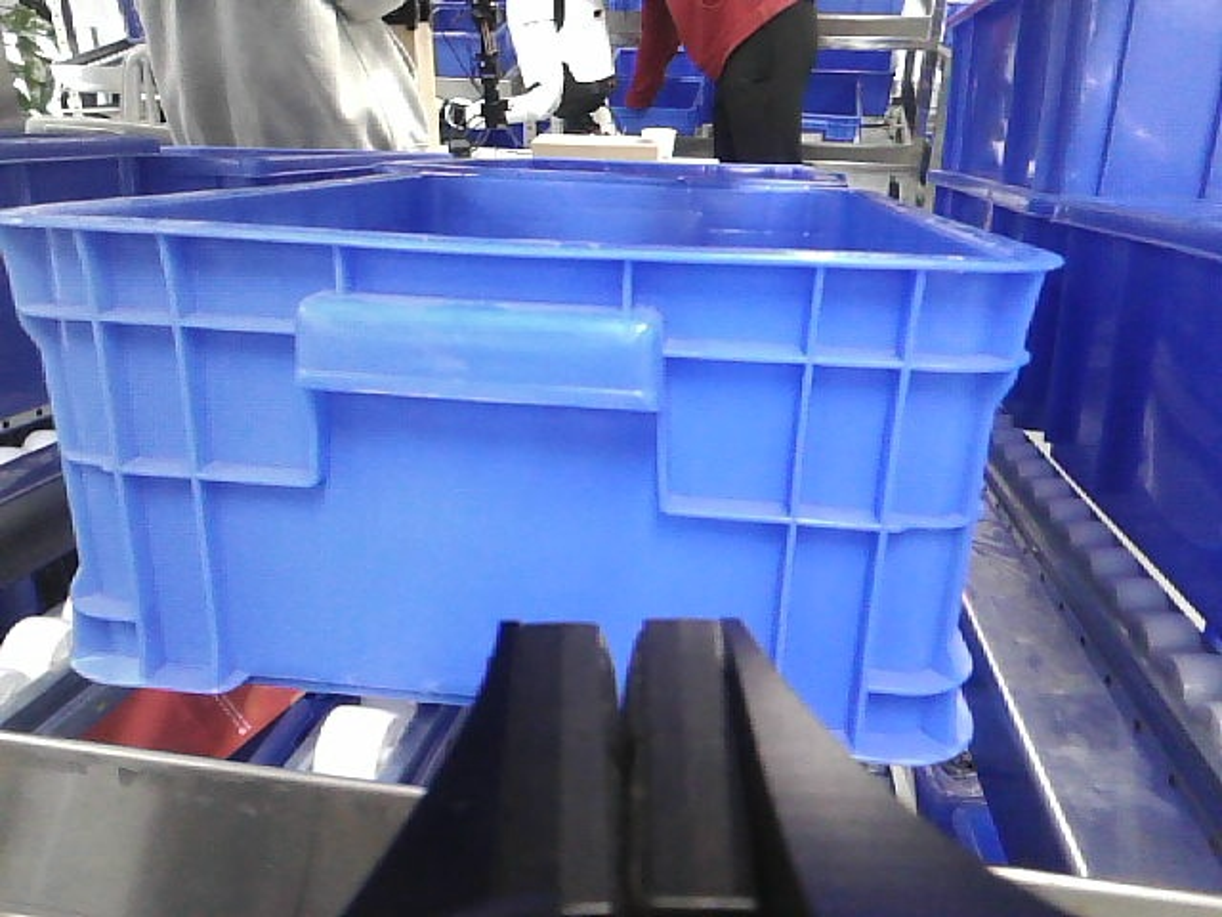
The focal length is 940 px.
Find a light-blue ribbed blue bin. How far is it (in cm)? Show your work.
Position in the image: (518, 409)
Endpoints: (50, 387), (983, 482)
Span in the image = sqrt((983 - 50)^2 + (482 - 387)^2) = 938 px
Real span: about 28.6 cm
Distance = focal length * real span / span in the image = 940 * 28.6 / 938 = 28.7 cm
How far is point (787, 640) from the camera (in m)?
0.295
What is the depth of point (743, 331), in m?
0.260
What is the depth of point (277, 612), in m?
0.315
